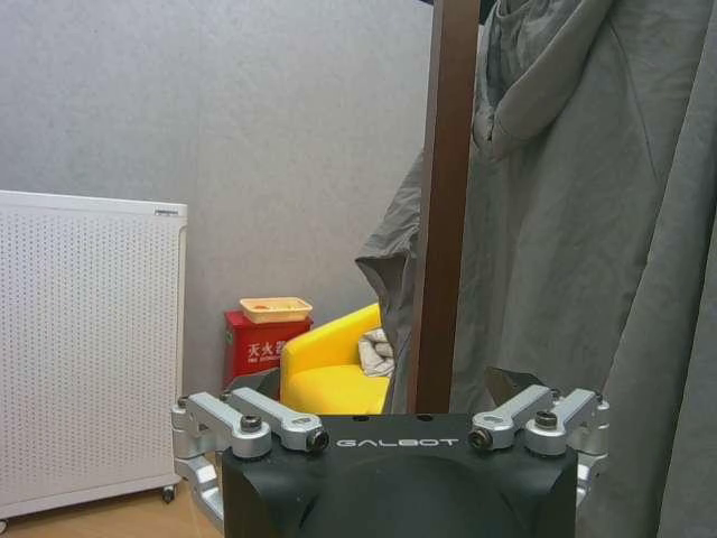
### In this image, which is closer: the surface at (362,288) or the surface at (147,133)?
The surface at (147,133)

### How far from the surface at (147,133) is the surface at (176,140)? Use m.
0.11 metres

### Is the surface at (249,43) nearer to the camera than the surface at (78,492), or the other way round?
The surface at (78,492)

